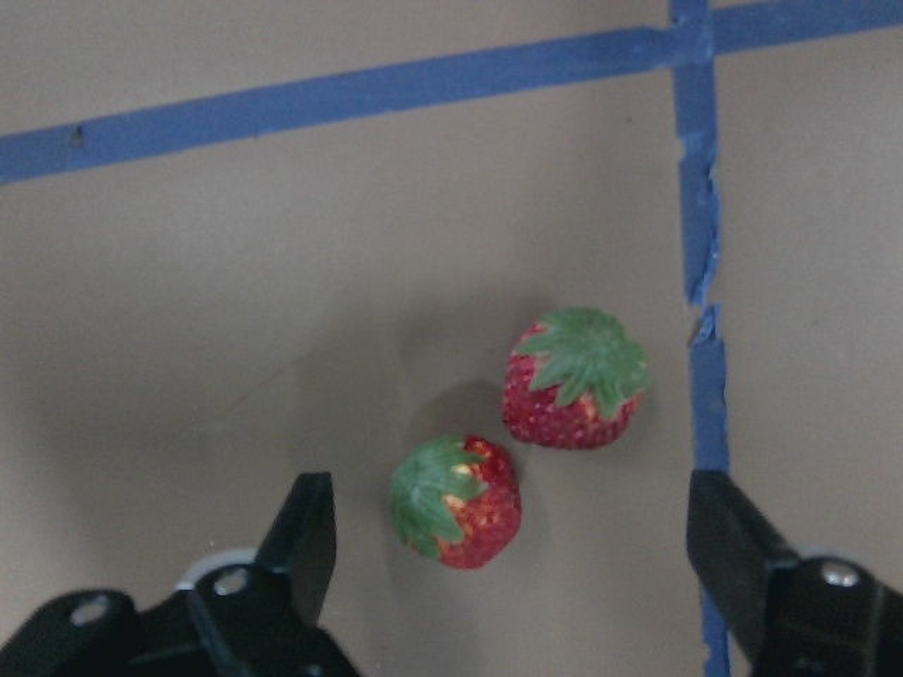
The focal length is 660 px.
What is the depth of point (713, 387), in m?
0.174
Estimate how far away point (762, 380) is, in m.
0.175
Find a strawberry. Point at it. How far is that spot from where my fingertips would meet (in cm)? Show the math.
Where the fingertips would meet: pixel (510, 496), depth ≈ 15.9 cm
Strawberry: pixel (456, 494), depth ≈ 14.8 cm
Ahead = object depth - fingertip depth = 14.8 - 15.9 = -1.1 cm
Right of the fingertips ≈ -1.3 cm
Down from the fingertips ≈ -0.3 cm
Total distance = √(ahead² + right² + down²) = √((-1.1)² + (-1.3)² + (-0.3)²) = 1.7 cm
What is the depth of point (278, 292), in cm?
15.7
